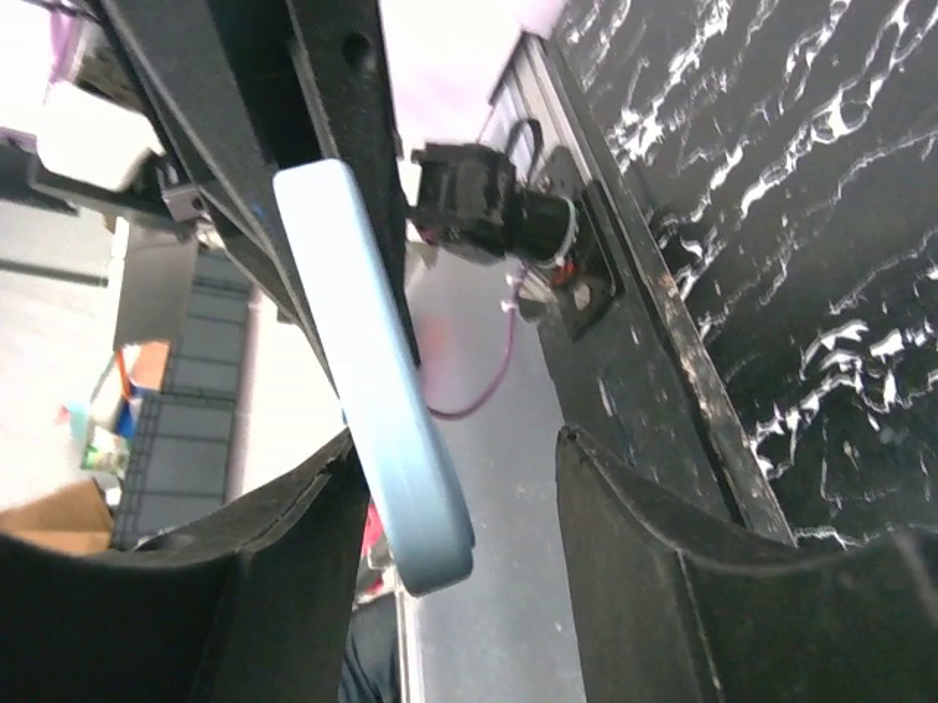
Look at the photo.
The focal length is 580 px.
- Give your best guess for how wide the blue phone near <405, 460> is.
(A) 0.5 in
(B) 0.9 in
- A
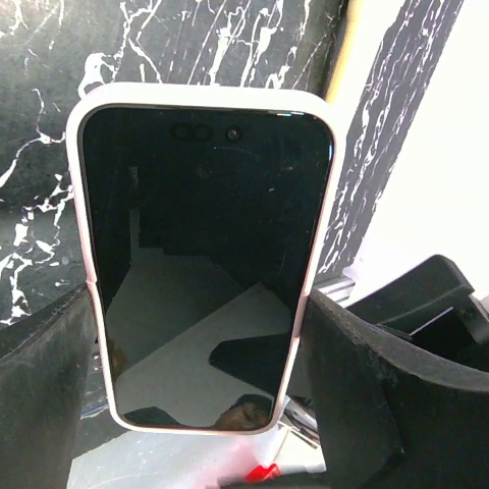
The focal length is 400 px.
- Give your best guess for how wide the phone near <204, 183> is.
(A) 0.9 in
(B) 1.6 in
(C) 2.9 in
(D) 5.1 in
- C
